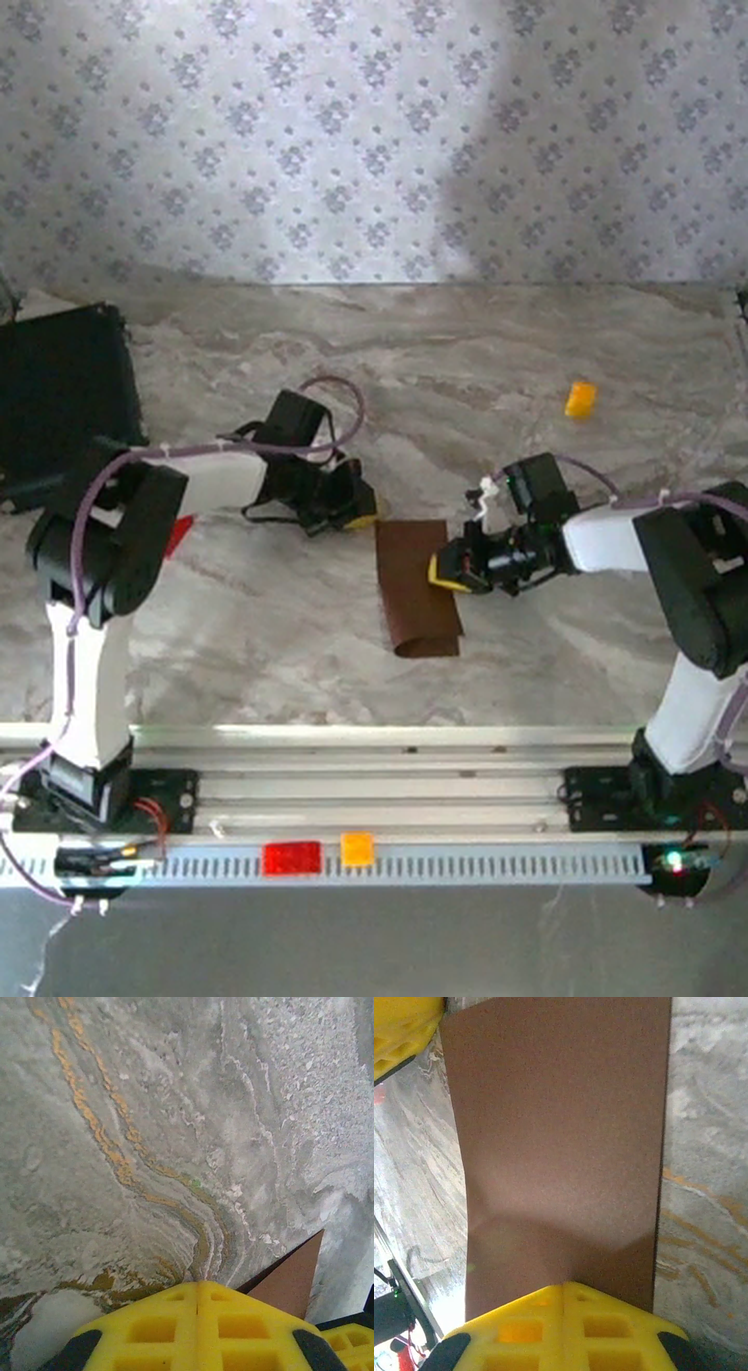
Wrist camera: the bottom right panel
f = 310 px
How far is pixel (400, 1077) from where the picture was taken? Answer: around 18.0 cm
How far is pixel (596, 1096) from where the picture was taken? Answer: around 6.5 cm
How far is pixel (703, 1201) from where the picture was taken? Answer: around 5.3 cm
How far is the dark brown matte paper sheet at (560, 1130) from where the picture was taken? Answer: around 7.7 cm
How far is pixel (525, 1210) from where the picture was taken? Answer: around 10.3 cm
